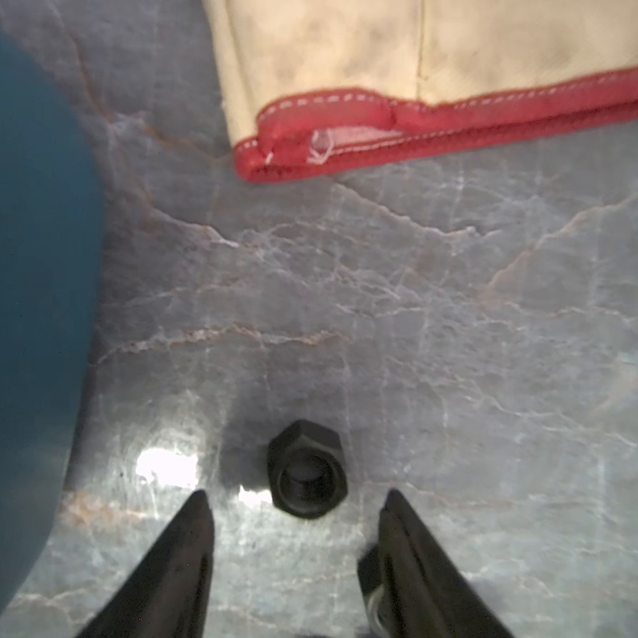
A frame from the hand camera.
What's the grasp width for the nut near (306, 450)?
A) 2.0 cm
B) 9.1 cm
C) 19.5 cm
D) 4.2 cm
A

What's the camera's distance to the nut near (306, 450)?
A) 9.0 cm
B) 5.2 cm
A

